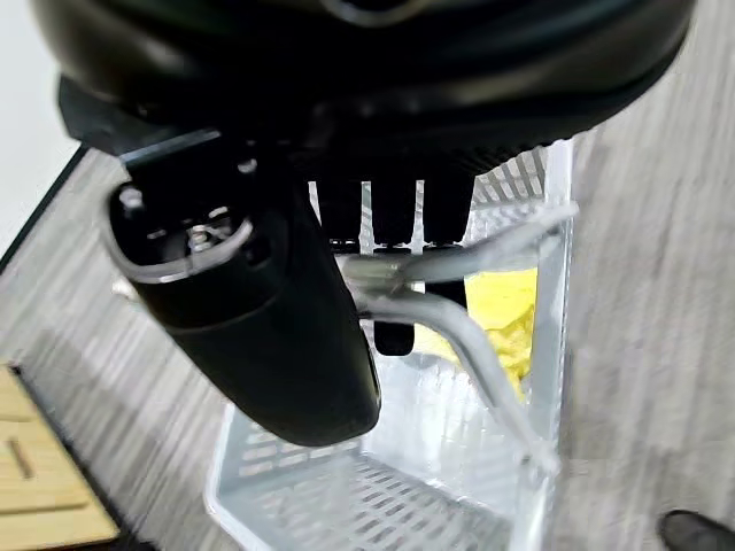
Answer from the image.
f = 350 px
Is the point at (109,54) nearer the camera than the point at (387,504), or is it the reverse?
The point at (109,54).
How far off is the point at (550,216) from whoever took this picture (cm)?
17.7 cm.
Work out how far the point at (643,514) is from the camera's viewpoint. (in cm)
47.2 cm.
In this picture, how far from the camera is the point at (307,310) (cm)?
6.6 cm.
Determine whether the point at (577,484) is located at a distance greater than 20 cm from the camera. Answer yes or no.
Yes.
Camera-to-point at (502,395) range (cm)?
12.7 cm.
Estimate the true distance between the point at (643,514) and the point at (307,310). (in cm)
64.6 cm.
